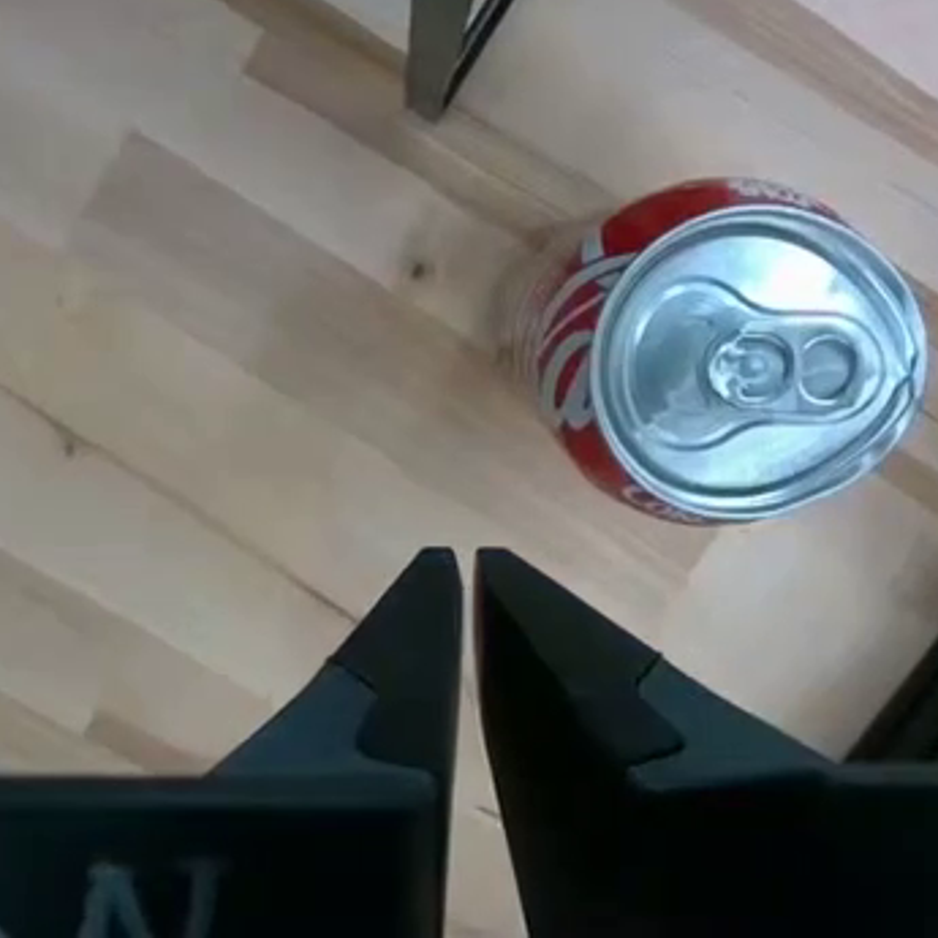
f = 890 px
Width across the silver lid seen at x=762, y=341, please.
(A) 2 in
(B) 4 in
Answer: A
